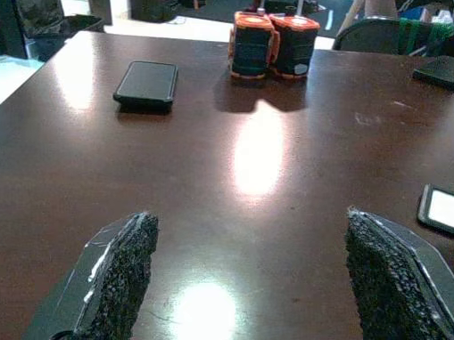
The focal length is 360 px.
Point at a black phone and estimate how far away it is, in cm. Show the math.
Pixel: (147, 85)
Edges: (121, 82), (174, 88)
Span in pixels = sqrt((174 - 121)**2 + (88 - 82)**2) = 53 px
True span ~ 7.2 cm
Distance = focal length * true span / span in pixels = 360 * 7.2 / 53 = 48.9 cm
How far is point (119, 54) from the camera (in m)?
0.621
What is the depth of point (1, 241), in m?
0.262
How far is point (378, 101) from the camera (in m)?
0.533
